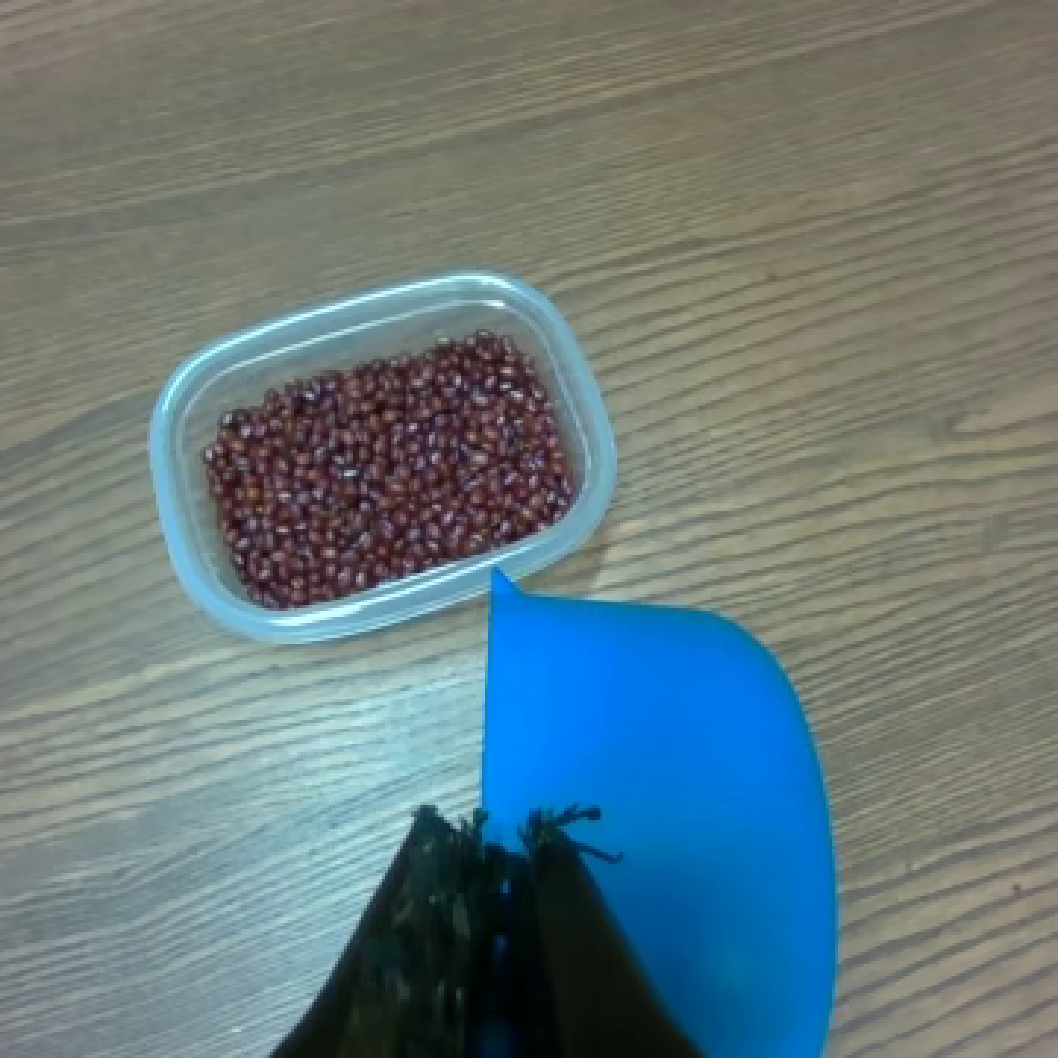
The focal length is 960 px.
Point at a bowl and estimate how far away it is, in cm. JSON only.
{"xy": [389, 321], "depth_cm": 36.4}
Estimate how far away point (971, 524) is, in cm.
41.5
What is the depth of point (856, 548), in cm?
41.0
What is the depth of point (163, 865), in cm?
36.8
